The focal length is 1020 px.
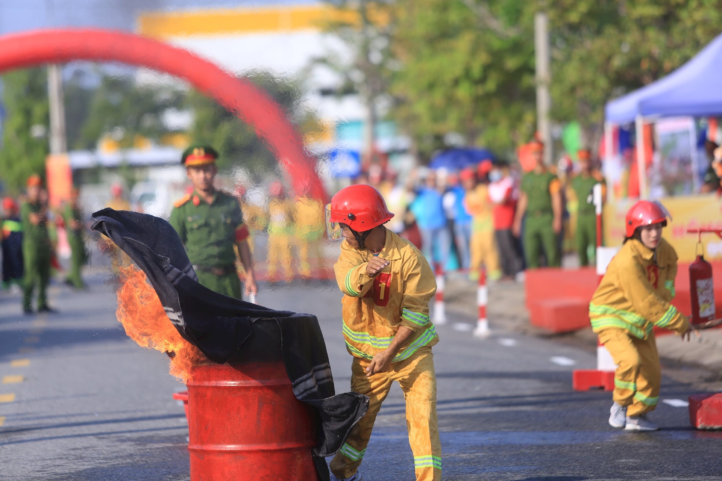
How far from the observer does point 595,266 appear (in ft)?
54.0

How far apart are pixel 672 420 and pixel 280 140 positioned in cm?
774

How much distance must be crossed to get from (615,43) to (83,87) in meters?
48.0

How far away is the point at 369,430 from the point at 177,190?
429 cm

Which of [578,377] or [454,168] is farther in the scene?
[454,168]

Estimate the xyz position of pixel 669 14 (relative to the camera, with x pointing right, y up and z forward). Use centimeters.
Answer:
(585, 429, 1933)

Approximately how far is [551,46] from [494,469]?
19.1 m

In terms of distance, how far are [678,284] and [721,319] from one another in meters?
4.30

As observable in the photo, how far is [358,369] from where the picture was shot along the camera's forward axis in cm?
529

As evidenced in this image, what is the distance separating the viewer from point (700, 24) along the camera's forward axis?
1770 cm

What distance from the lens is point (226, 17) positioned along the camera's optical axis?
6719 cm

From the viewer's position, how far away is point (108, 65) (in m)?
28.0

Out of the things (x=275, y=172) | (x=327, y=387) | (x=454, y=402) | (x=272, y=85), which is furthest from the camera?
(x=272, y=85)

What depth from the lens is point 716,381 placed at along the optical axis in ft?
28.9

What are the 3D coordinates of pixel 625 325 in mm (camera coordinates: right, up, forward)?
(1777, -573, 6859)

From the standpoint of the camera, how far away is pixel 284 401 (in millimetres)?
4918

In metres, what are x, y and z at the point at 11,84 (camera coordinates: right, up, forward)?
(-19.55, 8.72, 57.03)

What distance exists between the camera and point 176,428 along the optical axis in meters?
7.48

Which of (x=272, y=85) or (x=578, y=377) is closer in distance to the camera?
(x=578, y=377)

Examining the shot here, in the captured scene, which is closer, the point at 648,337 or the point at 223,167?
the point at 648,337

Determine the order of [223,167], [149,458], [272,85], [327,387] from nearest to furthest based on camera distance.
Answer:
[327,387] → [149,458] → [223,167] → [272,85]

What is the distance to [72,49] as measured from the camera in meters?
26.6

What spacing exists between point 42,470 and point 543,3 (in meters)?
15.5
